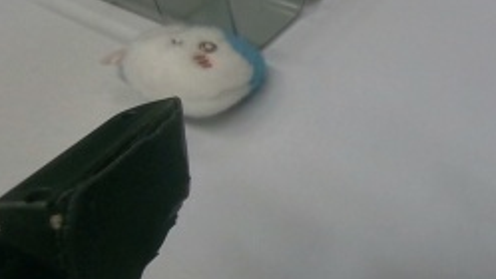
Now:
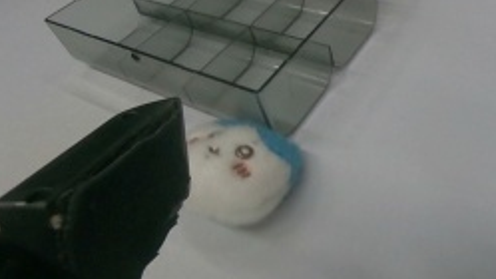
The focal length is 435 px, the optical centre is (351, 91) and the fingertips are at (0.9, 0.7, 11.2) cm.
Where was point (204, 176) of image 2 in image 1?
[163, 61]
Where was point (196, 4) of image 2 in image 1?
out of view
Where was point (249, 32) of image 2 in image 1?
out of view
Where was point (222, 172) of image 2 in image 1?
[182, 60]
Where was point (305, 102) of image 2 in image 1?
[275, 25]
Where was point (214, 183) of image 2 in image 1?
[174, 67]
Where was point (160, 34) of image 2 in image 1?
out of view
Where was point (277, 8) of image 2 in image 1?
out of view
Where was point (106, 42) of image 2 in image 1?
out of view
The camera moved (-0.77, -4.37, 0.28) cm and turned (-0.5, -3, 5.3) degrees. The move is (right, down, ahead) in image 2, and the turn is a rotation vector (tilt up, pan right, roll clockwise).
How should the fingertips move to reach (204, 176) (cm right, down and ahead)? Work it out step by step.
Match in image 1: (163, 61)
Lens distortion: small
With the camera's turn undone = (163, 61) rotated by (0.5, 3, -5.3) degrees = (187, 74)
Shift in y = 74 - 176 = -102 px
Pixels from centre = 74 - 91 = -17 px
Depth = (focal length · move down - pixels from centre · move ahead) / shift = (435 · (-4.37) - (-17) · 0.28) / (-102) = (-1900.95 - (-4.76)) / (-102) = -1896.19 / (-102) = 18.6 cm
Right of the camera = (x - centre x) · depth / focal length = (204 - 351) · 18.6 / 435 = -6.3 cm
Down from the camera = (y - centre y) · depth / focal length = (176 - 91) · 18.6 / 435 = 3.6 cm
Offset = (right, down, depth) - fingertips = (-6.3, 3.6, 18.6) - (0.9, 0.7, 11.2) = (-7.2, 2.9, 7.4) cm
Between the fingers? no
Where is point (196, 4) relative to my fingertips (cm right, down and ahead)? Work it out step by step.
Match in image 1: out of view, so can't triangulate
Estimated depth ≈ 31.0 cm
Right of the camera ≈ -11.2 cm
Down from the camera ≈ -6.2 cm
Offset = (right, down, depth) - fingertips = (-11.2, -6.2, 31.0) - (0.9, 0.7, 11.2) = (-12.1, -6.9, 19.8) cm
Between the fingers? no
